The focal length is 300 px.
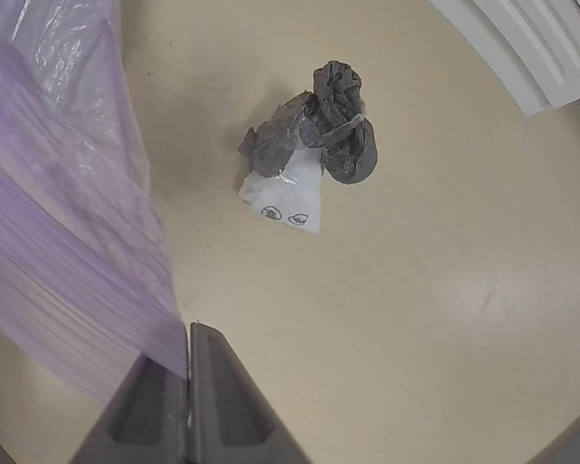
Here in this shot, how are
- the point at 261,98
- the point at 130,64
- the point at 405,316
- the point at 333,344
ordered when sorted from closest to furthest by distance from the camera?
1. the point at 130,64
2. the point at 261,98
3. the point at 333,344
4. the point at 405,316

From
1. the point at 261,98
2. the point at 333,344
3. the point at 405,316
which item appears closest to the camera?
the point at 261,98

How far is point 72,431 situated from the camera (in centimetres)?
27.5

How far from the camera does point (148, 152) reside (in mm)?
313

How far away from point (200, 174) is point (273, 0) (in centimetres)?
31.5

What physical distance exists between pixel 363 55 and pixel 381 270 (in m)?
0.336

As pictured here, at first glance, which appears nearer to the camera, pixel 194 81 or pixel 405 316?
pixel 194 81

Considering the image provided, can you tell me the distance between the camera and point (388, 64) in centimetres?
48.2

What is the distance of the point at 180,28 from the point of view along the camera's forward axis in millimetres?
333

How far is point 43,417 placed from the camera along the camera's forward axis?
0.260 meters

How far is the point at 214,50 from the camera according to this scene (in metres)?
0.352

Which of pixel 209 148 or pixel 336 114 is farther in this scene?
pixel 209 148

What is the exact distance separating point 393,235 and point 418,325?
5.83 inches

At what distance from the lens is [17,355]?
0.815ft

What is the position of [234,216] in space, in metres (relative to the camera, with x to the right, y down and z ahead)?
(-0.065, -0.018, 0.358)

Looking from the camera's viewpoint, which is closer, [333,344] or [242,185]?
[242,185]

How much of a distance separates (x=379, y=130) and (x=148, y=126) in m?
0.339

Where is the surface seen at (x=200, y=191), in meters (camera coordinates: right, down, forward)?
(-0.103, -0.047, 0.341)

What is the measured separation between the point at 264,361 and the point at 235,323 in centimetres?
6.3

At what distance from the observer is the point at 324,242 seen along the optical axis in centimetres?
40.9

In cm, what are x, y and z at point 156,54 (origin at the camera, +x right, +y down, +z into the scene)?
(-16.2, -23.1, 31.8)

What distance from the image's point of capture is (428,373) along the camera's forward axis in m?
0.496

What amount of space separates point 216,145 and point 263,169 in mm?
89
